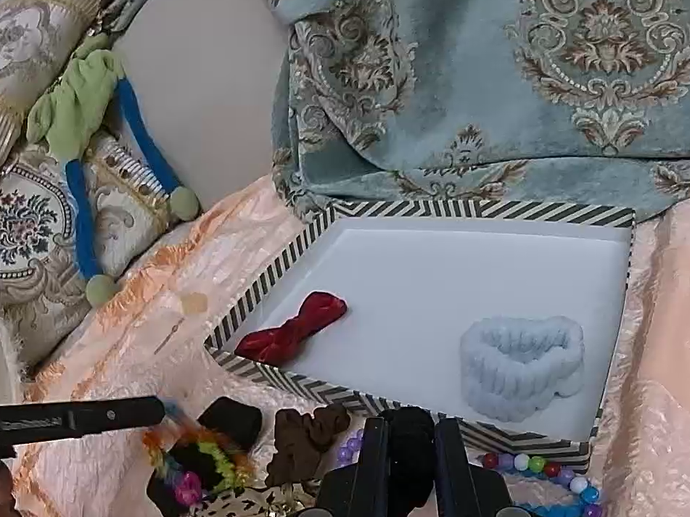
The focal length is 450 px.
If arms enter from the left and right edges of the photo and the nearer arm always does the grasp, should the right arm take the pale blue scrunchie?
Yes
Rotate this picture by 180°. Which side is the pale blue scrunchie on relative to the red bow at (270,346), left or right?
Left
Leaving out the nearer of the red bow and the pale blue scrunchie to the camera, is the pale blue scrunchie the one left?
No
